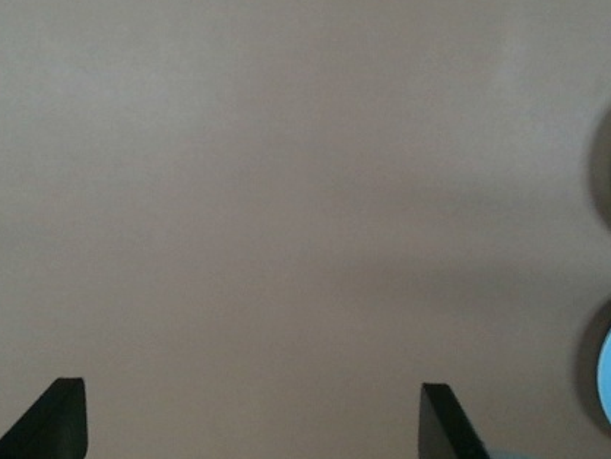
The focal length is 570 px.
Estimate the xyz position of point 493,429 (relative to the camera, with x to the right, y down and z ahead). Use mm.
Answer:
(207, 219, 641)

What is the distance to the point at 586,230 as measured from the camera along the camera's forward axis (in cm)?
60.9

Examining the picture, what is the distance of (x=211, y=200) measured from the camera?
59.2cm

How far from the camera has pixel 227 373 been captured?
0.623 metres

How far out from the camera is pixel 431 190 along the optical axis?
0.597 m

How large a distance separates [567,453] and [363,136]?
42.0 cm

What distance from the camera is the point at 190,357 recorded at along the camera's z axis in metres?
0.619

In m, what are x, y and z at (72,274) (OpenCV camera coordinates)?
(-0.249, 0.047, 0.600)

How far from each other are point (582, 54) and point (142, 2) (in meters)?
0.454

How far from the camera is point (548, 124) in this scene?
1.934 ft

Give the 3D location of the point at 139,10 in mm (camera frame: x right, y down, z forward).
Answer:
(-169, -222, 557)

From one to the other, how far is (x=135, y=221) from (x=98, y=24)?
20.6 centimetres

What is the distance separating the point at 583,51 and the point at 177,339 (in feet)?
1.714

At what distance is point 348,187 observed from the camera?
59.4cm

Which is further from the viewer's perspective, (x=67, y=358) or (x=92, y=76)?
(x=67, y=358)

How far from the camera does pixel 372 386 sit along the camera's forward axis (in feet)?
2.068

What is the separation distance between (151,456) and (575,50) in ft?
2.062

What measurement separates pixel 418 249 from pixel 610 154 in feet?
0.734

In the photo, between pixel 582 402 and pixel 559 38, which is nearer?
pixel 559 38

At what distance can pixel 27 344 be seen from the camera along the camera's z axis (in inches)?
24.05

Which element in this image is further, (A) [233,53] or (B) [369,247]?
(B) [369,247]
